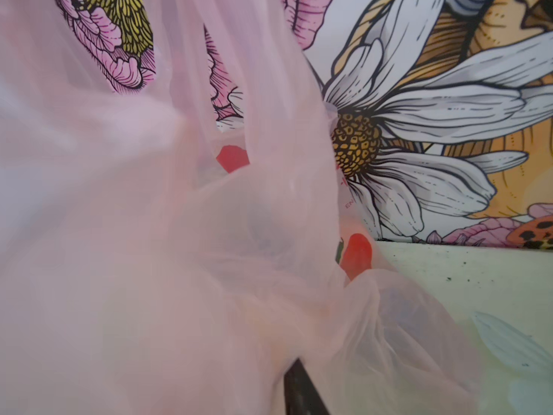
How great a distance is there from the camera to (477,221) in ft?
0.98

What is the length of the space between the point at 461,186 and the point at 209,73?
0.27 meters

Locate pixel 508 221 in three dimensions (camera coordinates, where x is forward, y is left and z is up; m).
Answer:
(0.289, -0.240, -0.015)

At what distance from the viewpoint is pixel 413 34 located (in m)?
0.20

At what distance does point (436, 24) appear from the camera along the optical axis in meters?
0.19

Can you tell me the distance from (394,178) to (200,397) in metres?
0.26

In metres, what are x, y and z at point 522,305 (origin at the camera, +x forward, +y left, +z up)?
(0.257, -0.229, -0.086)

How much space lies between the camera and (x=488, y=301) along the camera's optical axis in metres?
0.27

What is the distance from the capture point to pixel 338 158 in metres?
0.28

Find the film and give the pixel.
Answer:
(132, 260)

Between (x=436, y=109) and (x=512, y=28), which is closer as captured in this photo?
(x=512, y=28)

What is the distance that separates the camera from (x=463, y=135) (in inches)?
9.31

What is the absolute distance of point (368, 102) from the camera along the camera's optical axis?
233mm

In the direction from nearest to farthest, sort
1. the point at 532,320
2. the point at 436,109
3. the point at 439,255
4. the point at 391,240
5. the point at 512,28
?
the point at 512,28 < the point at 436,109 < the point at 532,320 < the point at 439,255 < the point at 391,240

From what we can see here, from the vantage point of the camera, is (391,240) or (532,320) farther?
(391,240)

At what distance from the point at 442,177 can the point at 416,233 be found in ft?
0.28

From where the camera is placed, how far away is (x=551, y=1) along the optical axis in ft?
0.57

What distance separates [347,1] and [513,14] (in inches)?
3.90
